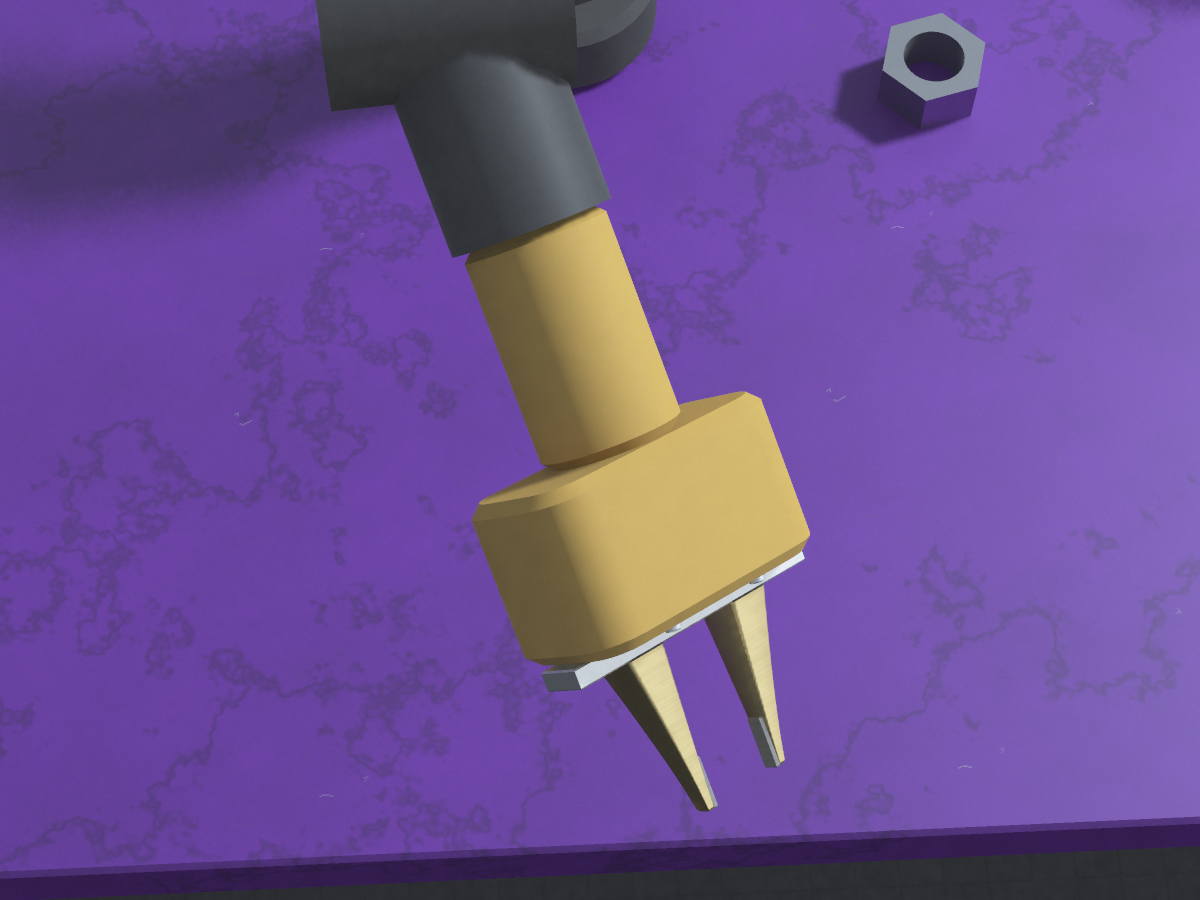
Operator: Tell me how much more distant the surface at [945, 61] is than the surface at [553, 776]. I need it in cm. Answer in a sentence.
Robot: My estimate is 13.9 centimetres.
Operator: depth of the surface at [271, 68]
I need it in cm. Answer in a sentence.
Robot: It's roughly 100.1 centimetres from the lens.
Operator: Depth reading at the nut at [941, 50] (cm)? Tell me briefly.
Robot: 99.7 centimetres, roughly.
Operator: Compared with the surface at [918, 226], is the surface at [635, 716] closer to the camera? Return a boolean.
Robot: True
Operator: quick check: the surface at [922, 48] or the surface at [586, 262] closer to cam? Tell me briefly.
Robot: Looks like the surface at [586, 262].
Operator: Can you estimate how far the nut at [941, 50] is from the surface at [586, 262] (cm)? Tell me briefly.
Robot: Close to 38.5 centimetres.
